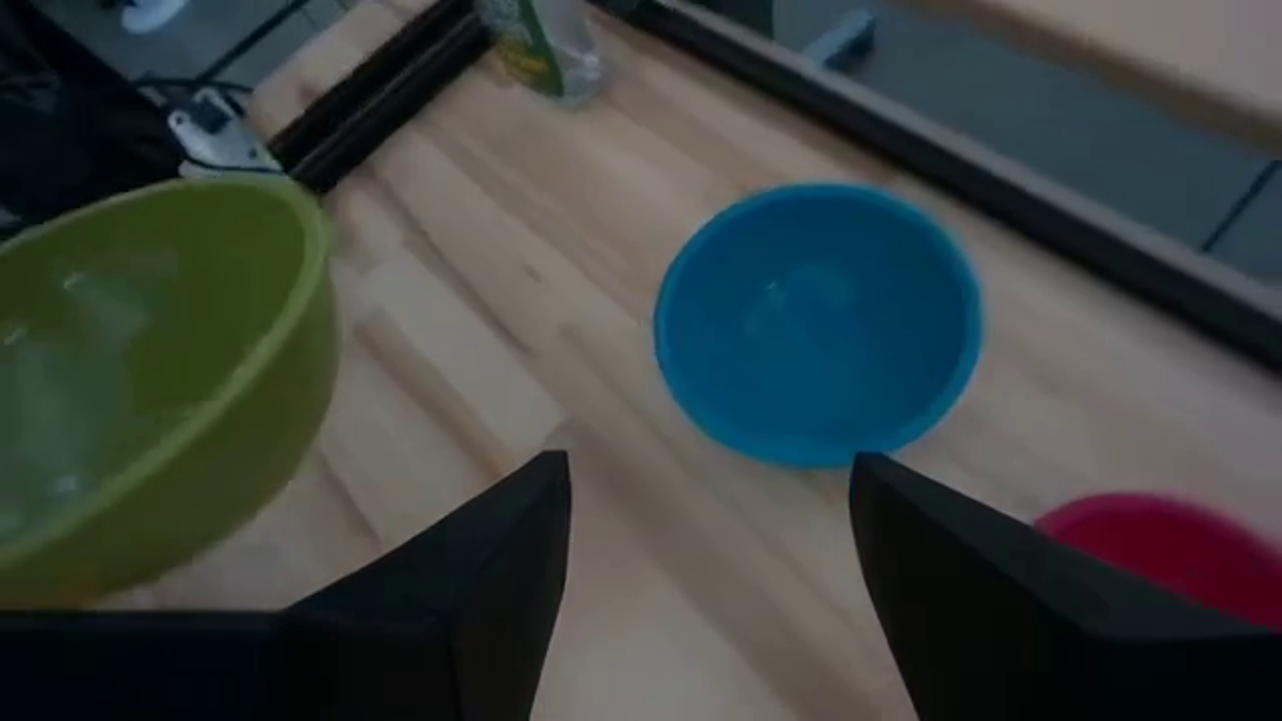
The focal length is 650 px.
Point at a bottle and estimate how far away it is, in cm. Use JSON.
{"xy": [545, 43], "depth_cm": 44.4}
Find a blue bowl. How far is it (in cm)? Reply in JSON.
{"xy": [816, 313], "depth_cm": 36.4}
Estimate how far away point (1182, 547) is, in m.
0.262
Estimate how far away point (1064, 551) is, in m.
0.069
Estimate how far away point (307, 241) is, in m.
0.208
